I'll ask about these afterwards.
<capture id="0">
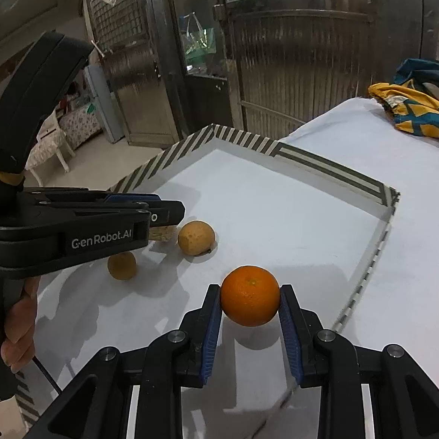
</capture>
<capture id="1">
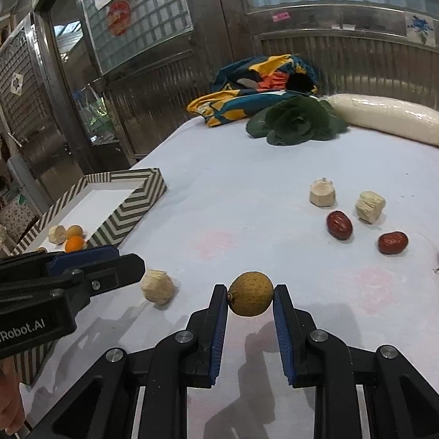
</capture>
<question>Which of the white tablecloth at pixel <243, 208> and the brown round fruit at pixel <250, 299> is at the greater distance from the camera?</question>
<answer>the white tablecloth</answer>
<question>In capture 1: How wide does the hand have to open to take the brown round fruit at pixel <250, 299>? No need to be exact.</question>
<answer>approximately 2 cm</answer>
